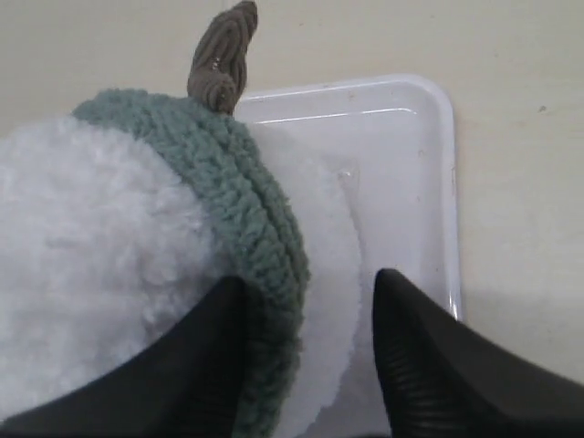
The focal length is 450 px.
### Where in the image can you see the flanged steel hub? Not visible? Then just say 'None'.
None

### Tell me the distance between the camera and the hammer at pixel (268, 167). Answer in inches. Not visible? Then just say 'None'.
None

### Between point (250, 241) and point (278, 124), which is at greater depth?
Point (278, 124) is deeper.

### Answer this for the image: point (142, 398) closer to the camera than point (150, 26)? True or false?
true

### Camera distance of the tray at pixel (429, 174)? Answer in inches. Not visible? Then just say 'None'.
10.1 inches, roughly.

